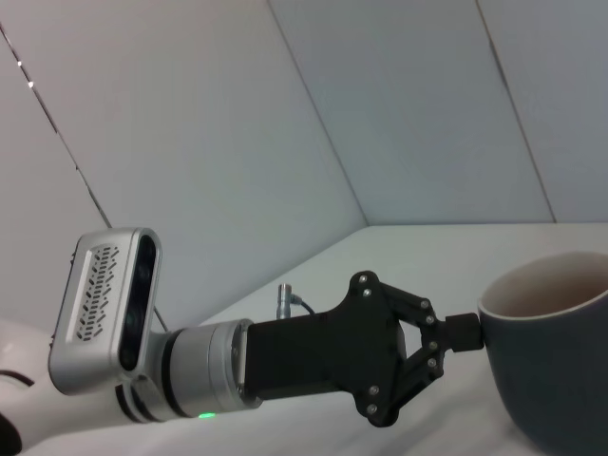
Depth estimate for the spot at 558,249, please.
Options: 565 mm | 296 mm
565 mm

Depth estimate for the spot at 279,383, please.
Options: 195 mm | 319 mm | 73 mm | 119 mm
319 mm

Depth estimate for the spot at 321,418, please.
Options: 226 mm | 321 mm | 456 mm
456 mm

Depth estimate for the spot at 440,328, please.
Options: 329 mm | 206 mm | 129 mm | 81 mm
329 mm

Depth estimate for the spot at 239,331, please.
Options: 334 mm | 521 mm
334 mm

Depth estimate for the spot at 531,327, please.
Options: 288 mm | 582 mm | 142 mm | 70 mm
288 mm

